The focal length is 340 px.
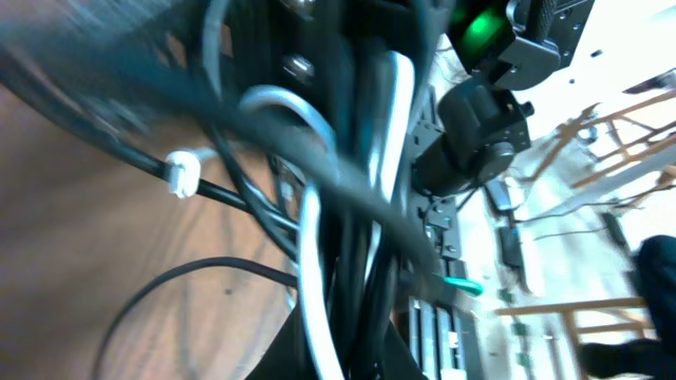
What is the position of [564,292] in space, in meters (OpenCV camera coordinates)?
(1.113, 0.508, 1.693)

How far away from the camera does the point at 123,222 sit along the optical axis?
296 millimetres

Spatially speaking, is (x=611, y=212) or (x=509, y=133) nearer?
(x=509, y=133)

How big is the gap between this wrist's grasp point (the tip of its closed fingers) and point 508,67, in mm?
187

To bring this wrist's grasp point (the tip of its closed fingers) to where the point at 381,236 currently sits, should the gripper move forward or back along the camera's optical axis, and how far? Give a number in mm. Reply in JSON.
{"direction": "back", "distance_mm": 25}

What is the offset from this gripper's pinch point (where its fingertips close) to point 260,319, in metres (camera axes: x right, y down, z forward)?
(-0.070, 0.079, 0.205)

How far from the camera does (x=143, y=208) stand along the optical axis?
1.011ft

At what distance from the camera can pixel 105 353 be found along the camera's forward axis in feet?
0.81

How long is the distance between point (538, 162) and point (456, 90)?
2176 millimetres

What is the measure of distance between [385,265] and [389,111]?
0.03 m

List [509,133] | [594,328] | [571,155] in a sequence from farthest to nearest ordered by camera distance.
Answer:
[571,155], [594,328], [509,133]

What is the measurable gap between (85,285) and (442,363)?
0.31 m

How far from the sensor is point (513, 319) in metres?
1.49

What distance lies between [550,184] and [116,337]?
2405mm

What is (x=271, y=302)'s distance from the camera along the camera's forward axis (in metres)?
0.31

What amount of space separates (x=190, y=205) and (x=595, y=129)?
10.072 feet

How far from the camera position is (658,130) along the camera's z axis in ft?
6.75

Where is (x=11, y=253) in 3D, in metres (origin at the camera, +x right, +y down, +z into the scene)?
(-0.248, 0.047, 0.254)

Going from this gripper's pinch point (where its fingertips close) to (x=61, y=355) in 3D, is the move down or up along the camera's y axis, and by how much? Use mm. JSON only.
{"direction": "down", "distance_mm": 81}

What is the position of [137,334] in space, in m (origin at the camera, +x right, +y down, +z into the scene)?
(-0.156, 0.109, 0.259)

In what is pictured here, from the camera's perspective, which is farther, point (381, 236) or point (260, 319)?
point (260, 319)

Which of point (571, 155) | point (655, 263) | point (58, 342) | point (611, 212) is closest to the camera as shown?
point (58, 342)

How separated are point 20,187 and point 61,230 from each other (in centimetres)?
5.1

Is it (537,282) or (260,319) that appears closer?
(260,319)

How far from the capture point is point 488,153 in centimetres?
31.9

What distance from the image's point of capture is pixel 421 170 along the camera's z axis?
1.329 feet

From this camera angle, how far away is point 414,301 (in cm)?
34.8
